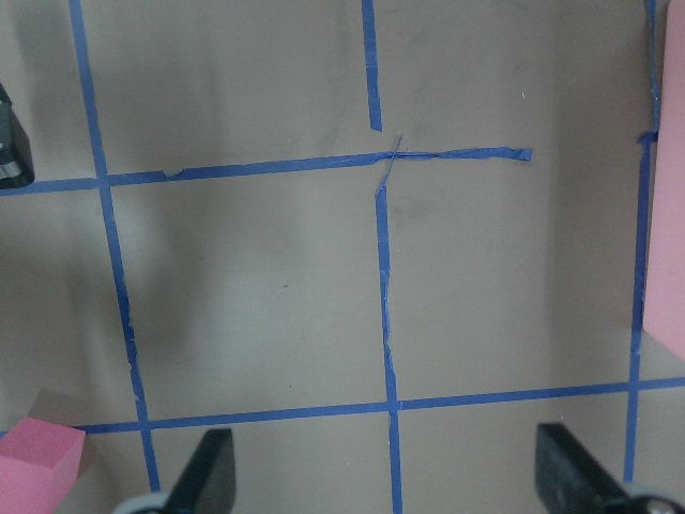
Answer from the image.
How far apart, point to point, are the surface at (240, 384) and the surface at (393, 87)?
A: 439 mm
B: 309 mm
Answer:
B
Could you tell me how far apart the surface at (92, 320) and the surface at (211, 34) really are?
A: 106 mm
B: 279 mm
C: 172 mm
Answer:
B
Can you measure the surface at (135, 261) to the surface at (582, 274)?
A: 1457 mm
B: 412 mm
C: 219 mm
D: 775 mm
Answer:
B
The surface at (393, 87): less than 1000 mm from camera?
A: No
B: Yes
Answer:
B
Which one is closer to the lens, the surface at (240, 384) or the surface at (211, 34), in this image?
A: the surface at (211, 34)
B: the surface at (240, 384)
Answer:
A
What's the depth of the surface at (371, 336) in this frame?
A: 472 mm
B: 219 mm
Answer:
A
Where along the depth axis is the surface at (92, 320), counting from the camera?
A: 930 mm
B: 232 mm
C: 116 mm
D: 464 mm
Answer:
D
